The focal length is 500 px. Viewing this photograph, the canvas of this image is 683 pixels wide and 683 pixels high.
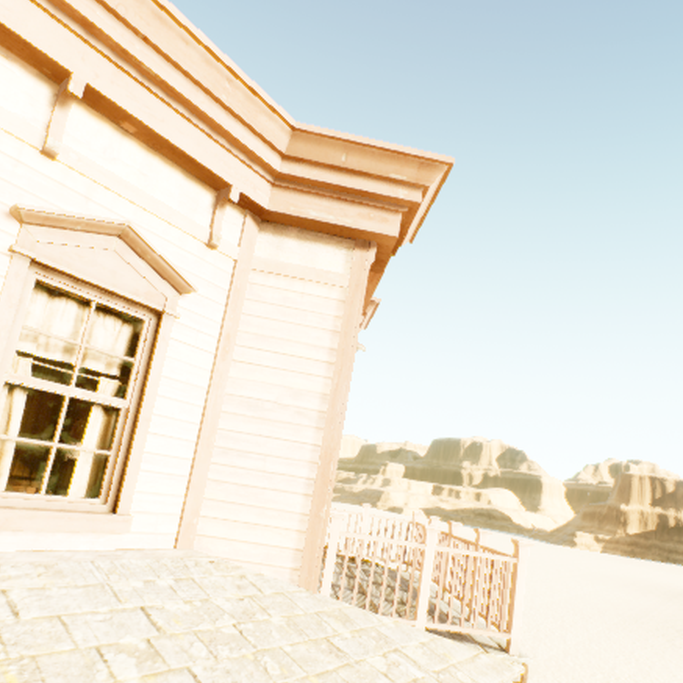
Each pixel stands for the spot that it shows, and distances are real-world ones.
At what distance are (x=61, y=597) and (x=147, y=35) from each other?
12.9 feet

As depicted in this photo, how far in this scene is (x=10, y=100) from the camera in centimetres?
358

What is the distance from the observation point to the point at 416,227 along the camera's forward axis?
613cm

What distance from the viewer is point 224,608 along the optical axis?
11.4 feet

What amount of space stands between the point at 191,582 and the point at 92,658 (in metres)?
1.22

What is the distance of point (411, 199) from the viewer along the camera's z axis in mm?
5040

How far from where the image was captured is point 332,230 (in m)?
5.18

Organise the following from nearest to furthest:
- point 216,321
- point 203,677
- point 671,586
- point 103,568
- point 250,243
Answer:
point 203,677 → point 103,568 → point 216,321 → point 250,243 → point 671,586

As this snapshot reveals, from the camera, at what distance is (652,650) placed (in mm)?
19536

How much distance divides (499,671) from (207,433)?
331cm

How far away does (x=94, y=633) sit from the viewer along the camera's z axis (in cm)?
271

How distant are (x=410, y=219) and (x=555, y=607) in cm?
2850

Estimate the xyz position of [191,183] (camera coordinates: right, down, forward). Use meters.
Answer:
(-1.33, -1.37, 4.63)

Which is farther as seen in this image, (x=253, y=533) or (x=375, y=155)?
(x=375, y=155)

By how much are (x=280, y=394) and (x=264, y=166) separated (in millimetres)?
2150

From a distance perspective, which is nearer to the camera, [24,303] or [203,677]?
[203,677]

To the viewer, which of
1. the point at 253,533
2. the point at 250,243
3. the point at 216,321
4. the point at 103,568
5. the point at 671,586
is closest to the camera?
the point at 103,568

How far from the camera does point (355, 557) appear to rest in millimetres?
8467

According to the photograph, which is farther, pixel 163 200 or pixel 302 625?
pixel 163 200

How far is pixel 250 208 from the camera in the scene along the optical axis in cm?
504

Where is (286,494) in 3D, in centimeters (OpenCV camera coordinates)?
(-51, 143, 452)

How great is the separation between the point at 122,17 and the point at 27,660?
13.5 ft

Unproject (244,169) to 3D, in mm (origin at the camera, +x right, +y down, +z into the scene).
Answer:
(-892, -1555, 4830)
